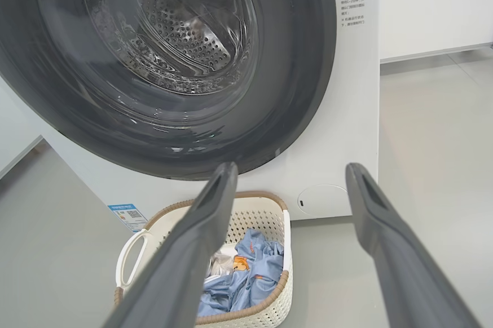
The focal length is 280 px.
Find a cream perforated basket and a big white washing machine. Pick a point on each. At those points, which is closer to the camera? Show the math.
Cream perforated basket: at (259, 207), depth ≈ 54.1 cm
Big white washing machine: at (183, 52), depth ≈ 42.1 cm
Compare the depths: 42.1 < 54.1
Closer: big white washing machine
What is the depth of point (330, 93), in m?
0.403
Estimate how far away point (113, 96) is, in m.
0.434
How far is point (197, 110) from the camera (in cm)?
44.9
